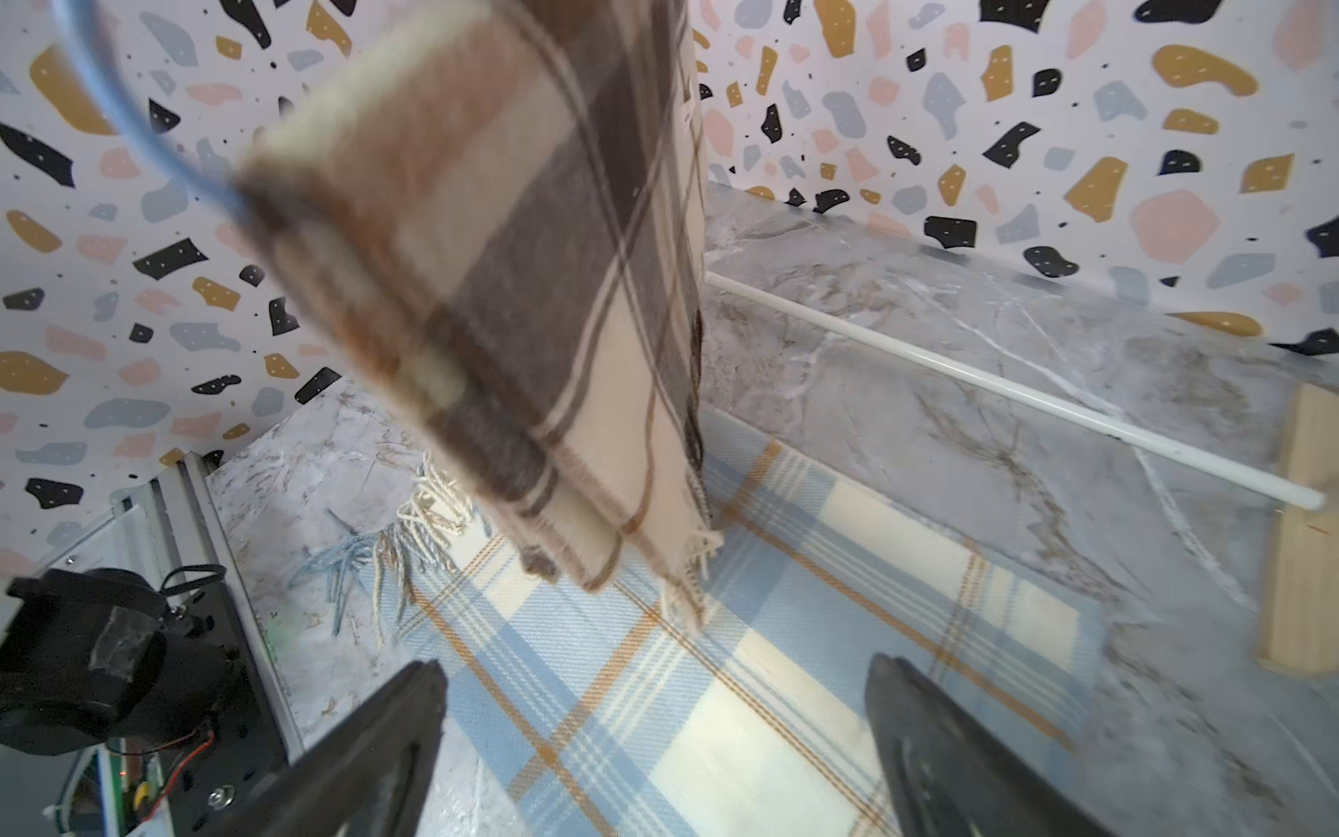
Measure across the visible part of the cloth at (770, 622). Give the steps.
Real size ≈ 49.9 cm
Edges: (385, 620), (1102, 624)
Size in the image = sqrt((1102 - 385)^2 + (624 - 620)^2) = 717 px
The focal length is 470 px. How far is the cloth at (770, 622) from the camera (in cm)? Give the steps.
Distance from the camera = focal length * real size / size in the image = 470 * 49.9 / 717 = 32.7 cm
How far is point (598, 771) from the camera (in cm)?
29.1
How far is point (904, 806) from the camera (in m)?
0.085
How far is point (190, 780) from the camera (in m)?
0.337
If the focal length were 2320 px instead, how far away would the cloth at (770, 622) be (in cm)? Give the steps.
Distance from the camera = focal length * real size / size in the image = 2320 * 49.9 / 717 = 161.5 cm
